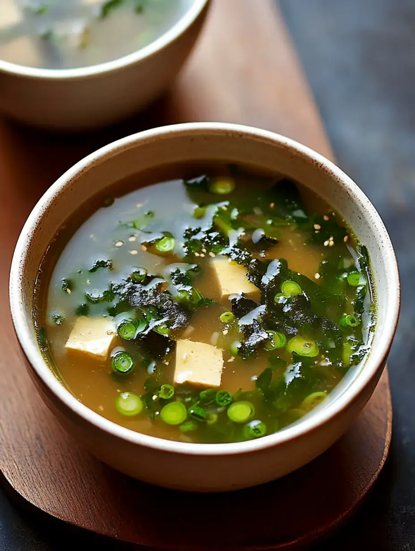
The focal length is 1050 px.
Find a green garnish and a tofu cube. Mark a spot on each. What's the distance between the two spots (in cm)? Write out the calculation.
Green garnish: at (302, 346), depth ≈ 35.3 cm
Tofu cube: at (92, 337), depth ≈ 35.2 cm
Offset in the image plane ≈ 7.1 cm
Depth offset = 35.3 - 35.2 = 0.1 cm
Straight-line distance = √(offset in the image plane² + depth offset²) = √(7.1² + 0.1²) = 7.1 cm
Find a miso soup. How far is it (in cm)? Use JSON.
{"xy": [204, 302], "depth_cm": 36.3}
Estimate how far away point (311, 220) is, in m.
0.379
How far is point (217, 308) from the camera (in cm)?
36.3
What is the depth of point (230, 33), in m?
0.462
